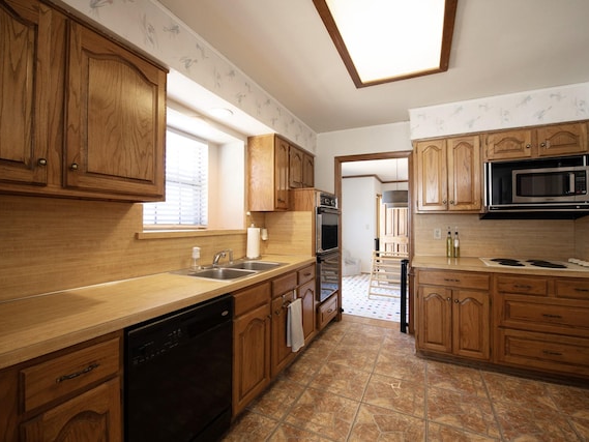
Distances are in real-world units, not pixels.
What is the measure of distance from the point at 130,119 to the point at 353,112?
87.8 inches

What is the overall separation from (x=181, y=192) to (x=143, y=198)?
36.3 inches

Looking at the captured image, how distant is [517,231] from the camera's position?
273 cm

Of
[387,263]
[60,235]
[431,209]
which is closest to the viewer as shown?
[60,235]

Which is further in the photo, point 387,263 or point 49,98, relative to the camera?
point 387,263

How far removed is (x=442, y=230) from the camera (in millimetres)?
2973

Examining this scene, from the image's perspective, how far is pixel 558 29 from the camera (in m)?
1.67

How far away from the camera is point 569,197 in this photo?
217cm

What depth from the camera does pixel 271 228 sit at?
3.05m

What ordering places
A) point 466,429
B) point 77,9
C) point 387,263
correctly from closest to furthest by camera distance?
point 77,9 → point 466,429 → point 387,263

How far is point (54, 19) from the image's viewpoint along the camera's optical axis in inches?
43.1

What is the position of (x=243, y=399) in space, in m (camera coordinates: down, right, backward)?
(1.12, -0.32, -1.70)

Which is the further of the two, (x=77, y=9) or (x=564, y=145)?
(x=564, y=145)

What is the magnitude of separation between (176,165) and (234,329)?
150cm

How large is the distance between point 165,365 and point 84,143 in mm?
1041

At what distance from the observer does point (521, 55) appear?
1.93 m

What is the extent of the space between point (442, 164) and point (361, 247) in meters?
4.09

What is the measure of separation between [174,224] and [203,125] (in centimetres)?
87

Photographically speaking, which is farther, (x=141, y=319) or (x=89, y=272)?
(x=89, y=272)

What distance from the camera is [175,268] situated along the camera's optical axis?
6.56 ft

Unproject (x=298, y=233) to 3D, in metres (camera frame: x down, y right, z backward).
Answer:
(0.13, 0.04, -2.89)

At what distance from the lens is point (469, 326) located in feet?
7.68

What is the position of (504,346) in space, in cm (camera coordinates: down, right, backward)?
(104, 175, -224)
